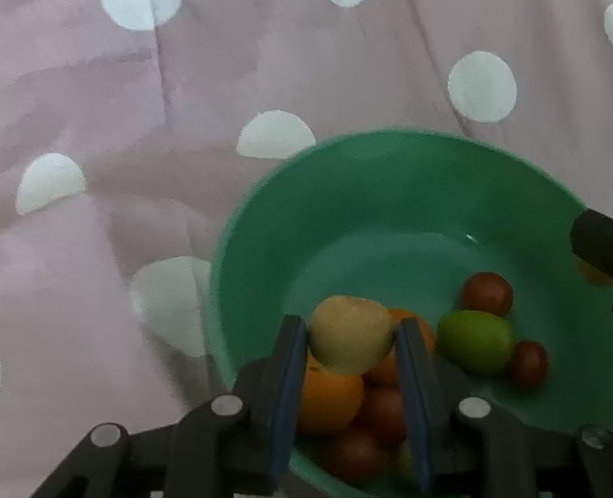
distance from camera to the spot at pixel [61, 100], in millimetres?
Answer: 267mm.
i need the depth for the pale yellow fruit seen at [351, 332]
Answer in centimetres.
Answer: 11.6cm.
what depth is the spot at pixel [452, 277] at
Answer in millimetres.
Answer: 247mm.
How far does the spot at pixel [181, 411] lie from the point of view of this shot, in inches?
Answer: 6.7in.
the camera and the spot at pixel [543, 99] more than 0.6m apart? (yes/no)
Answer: No.
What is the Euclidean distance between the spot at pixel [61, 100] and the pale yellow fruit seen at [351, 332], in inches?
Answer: 11.6in.
